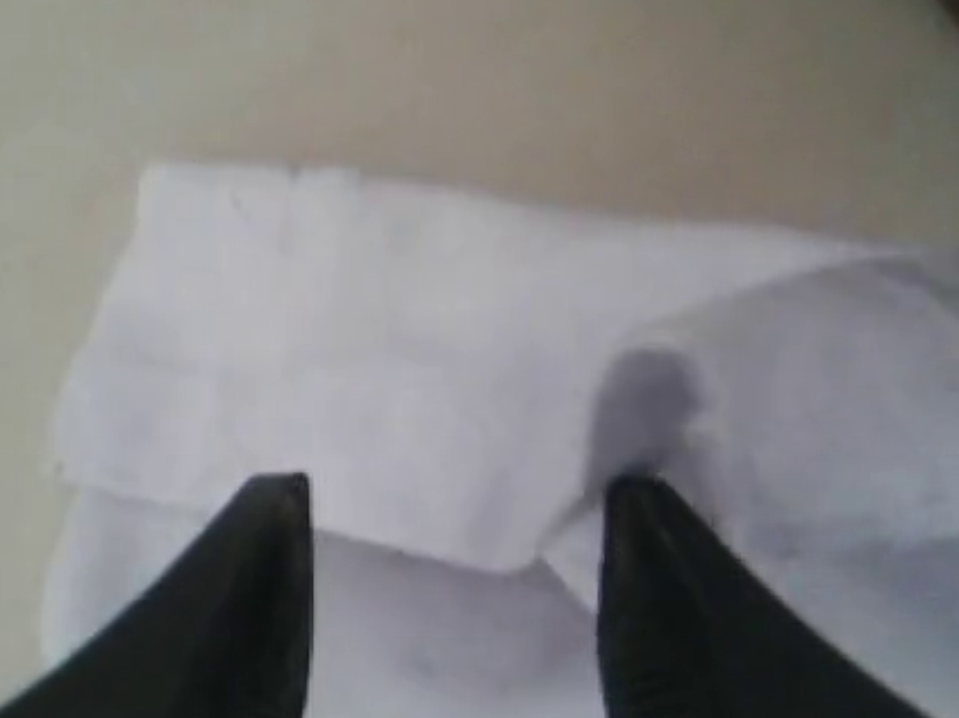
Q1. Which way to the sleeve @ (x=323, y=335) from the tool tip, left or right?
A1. left

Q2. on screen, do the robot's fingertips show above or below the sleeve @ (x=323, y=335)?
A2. below

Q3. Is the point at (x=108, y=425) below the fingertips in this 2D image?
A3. no

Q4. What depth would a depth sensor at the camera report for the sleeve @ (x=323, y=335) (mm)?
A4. roughly 185 millimeters

